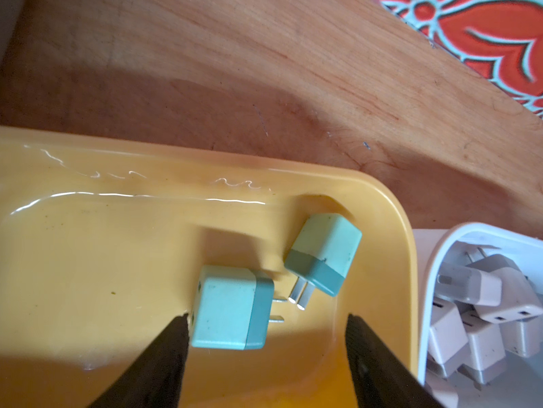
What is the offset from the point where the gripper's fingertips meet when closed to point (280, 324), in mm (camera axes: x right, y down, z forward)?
(10, 38, 80)

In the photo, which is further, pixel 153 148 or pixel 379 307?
pixel 379 307

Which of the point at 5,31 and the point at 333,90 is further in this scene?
the point at 333,90

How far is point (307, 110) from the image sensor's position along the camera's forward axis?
0.193 meters

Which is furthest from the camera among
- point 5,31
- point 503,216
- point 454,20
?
point 503,216

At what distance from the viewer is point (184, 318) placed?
0.299 ft

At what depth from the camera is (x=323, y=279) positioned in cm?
14.4

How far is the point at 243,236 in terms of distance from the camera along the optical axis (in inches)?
6.58

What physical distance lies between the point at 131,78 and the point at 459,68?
0.343 m

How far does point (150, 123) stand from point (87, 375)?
147 millimetres

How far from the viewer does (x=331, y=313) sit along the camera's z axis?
19.1cm

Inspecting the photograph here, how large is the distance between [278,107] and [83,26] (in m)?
0.136

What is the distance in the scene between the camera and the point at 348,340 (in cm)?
9.6

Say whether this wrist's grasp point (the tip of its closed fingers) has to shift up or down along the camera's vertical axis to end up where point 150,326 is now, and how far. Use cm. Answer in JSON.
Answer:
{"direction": "down", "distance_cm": 2.5}

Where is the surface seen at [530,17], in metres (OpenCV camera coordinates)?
(0.265, -0.179, 0.236)

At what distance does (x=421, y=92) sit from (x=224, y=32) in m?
0.209

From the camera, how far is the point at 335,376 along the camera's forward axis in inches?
6.97

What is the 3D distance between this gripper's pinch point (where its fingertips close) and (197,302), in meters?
0.058

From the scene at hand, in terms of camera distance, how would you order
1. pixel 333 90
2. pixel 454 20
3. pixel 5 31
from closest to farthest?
pixel 5 31 < pixel 333 90 < pixel 454 20

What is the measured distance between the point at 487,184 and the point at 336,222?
24.7cm

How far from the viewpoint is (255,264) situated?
0.170m

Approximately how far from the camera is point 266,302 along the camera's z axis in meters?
0.144

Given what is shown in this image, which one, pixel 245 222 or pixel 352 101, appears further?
pixel 352 101

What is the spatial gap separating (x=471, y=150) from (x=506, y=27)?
0.125 metres

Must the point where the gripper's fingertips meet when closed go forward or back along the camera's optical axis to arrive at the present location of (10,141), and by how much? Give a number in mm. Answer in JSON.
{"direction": "back", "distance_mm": 22}

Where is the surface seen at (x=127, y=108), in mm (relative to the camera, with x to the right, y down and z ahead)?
(-94, -58, 144)

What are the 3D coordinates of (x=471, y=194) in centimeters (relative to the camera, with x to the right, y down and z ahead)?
(22.5, -1.1, 26.4)
